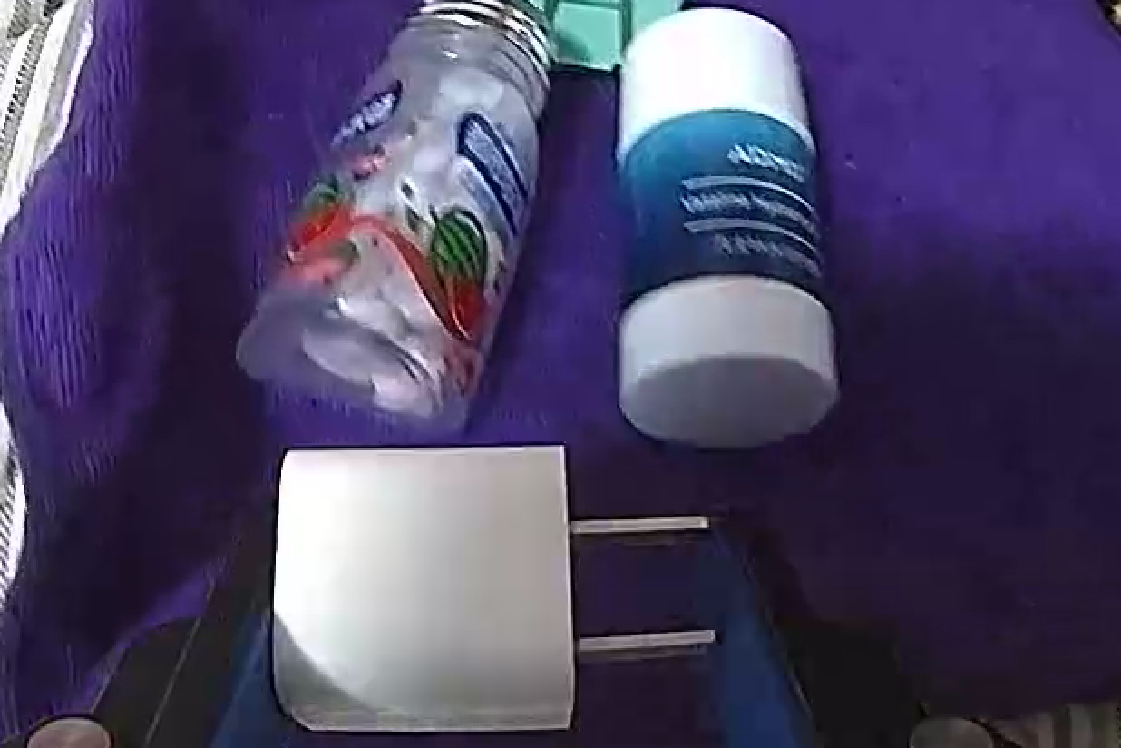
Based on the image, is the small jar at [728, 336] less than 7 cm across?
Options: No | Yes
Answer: Yes
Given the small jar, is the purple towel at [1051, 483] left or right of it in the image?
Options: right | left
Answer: right
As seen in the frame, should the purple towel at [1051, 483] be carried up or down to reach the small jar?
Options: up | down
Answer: up
